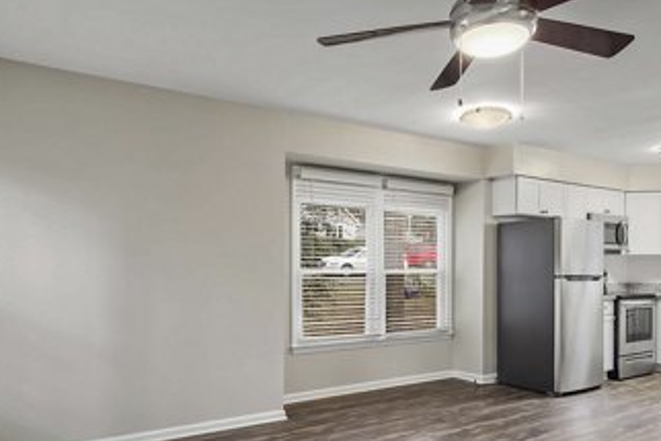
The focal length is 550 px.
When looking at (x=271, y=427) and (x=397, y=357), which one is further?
(x=397, y=357)

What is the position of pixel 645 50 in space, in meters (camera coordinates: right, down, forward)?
(1.87, -0.99, 3.34)

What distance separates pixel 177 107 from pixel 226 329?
5.69ft

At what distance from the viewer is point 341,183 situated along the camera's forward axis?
5.49 m

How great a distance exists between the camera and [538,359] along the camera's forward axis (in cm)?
546

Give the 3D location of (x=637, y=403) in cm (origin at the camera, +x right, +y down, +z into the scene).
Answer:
(294, 176, 502)

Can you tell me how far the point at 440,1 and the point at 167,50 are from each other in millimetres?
1677

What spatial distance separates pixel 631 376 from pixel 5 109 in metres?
6.67

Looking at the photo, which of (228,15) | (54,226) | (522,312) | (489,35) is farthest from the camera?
(522,312)

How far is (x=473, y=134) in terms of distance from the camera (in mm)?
5550

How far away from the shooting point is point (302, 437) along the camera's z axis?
158 inches

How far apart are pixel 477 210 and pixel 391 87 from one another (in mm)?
2469

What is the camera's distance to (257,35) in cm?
325

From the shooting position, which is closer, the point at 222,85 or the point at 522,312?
the point at 222,85

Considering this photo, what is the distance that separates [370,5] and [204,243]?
7.27 feet

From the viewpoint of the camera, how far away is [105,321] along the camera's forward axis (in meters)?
3.80

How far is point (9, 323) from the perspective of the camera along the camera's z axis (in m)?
3.48

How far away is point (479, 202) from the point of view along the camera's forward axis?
240 inches

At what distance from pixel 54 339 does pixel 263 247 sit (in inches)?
66.3

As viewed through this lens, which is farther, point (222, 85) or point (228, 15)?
point (222, 85)

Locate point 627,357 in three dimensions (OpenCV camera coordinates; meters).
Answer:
(3.47, 1.62, 6.18)

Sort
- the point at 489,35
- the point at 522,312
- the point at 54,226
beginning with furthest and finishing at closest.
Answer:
the point at 522,312 → the point at 54,226 → the point at 489,35

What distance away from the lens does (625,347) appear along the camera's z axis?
6.17 m
